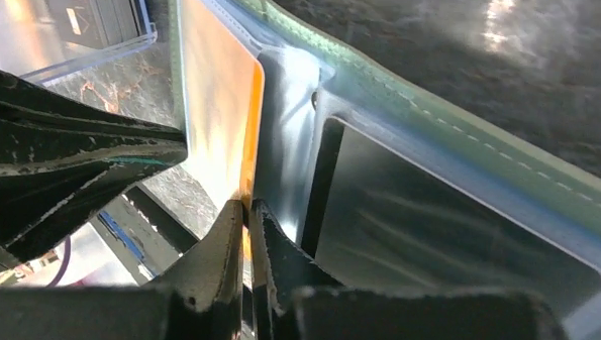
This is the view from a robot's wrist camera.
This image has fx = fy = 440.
[INFO] range to the point at [277, 97]: 11.9 cm.
[INFO] the point at [63, 225]/the point at [454, 228] closer to camera: The point at [454, 228].
[INFO] the point at [199, 297] depth from viewpoint: 7.0 cm.
[INFO] sensor-to-point at [98, 171] distance: 15.7 cm.
[INFO] the point at [468, 93] camera distance: 9.1 cm.
[INFO] viewer distance to the point at [309, 152]: 12.1 cm.
[INFO] direct distance the point at [454, 228]–the point at [277, 97]: 5.5 cm.
[INFO] dist the point at [98, 171] to the point at [199, 297]: 10.7 cm.
